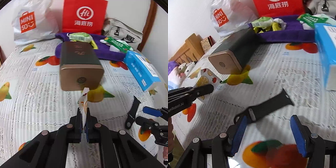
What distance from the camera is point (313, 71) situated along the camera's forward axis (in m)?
0.147

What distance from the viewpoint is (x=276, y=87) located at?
0.515ft

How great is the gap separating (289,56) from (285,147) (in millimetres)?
177

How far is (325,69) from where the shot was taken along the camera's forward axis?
110mm

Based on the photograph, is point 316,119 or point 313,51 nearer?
point 316,119

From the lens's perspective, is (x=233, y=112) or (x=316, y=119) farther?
(x=233, y=112)

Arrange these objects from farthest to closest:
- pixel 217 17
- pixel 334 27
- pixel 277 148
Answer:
pixel 217 17 > pixel 334 27 > pixel 277 148

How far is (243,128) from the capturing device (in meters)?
0.106

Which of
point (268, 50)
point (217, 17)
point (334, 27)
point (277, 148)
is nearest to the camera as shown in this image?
point (277, 148)

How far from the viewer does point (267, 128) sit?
0.120 meters

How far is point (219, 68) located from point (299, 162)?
24.6 cm

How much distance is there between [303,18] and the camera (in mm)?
225

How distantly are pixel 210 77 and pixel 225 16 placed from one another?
0.380m

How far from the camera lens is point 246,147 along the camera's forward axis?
4.44 inches

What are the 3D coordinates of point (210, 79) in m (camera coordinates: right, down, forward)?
(-0.089, -0.012, 0.189)

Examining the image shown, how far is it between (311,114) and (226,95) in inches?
6.30

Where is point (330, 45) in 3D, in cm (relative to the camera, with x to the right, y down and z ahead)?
(11.0, -6.1, 9.6)

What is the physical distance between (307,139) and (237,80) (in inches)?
6.95

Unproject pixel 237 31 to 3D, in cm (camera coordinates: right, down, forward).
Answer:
(-4.7, -15.2, 25.3)

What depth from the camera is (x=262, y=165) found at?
0.089m

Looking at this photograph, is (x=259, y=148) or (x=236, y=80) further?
(x=236, y=80)

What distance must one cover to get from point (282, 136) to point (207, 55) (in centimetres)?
46.9

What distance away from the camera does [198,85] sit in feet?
0.559
